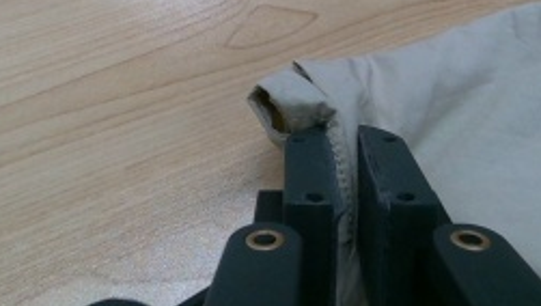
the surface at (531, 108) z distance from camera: 11.5 centimetres
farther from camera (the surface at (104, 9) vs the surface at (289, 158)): the surface at (104, 9)
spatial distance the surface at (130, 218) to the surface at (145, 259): 1.1 centimetres
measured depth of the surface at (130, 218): 11.9 centimetres
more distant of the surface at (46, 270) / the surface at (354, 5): the surface at (354, 5)
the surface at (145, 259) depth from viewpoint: 11.4 centimetres
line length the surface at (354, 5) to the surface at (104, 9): 8.1 centimetres
